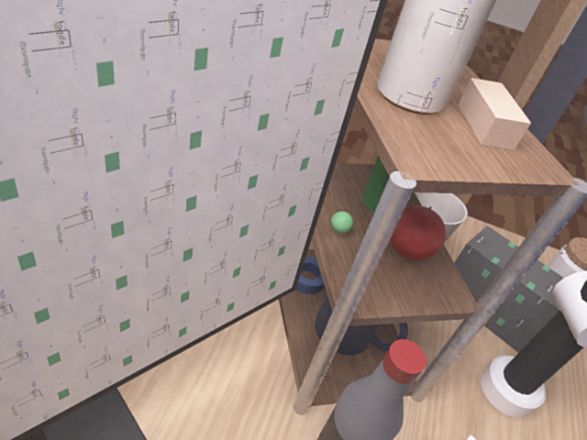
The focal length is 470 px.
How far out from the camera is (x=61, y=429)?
49.2 cm

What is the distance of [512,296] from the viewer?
667 millimetres

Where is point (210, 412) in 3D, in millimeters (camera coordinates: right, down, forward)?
(-95, 222, 545)

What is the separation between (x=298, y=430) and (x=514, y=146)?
0.386m

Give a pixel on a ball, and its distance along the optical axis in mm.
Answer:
[341, 222], 519 mm

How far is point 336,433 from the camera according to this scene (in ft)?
1.457

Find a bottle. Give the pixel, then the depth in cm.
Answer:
[376, 398], 39.9 cm

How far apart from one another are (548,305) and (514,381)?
0.114m

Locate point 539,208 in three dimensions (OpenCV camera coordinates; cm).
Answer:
(117.8, -5.5, 226.9)

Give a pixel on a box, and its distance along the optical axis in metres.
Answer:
[493, 115], 0.378 metres

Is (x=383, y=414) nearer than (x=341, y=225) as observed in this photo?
Yes

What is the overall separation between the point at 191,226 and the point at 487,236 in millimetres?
518

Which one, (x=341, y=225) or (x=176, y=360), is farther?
(x=176, y=360)

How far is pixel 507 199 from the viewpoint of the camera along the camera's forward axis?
7.454ft

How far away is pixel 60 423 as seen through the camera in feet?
1.626

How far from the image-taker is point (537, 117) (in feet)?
8.538

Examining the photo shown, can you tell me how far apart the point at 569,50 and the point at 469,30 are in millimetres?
2454

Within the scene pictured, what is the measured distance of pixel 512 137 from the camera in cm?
38.7

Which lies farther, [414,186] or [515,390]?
[515,390]

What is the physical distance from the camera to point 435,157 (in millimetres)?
365
